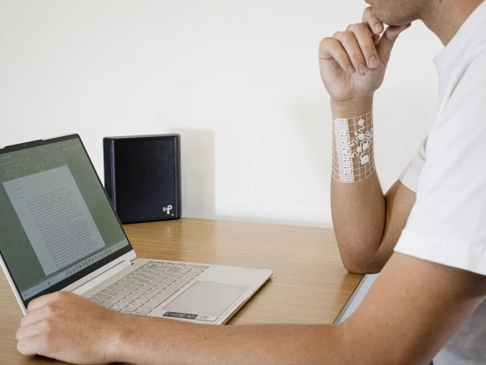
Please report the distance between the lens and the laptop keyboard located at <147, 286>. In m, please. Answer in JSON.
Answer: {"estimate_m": 1.68}
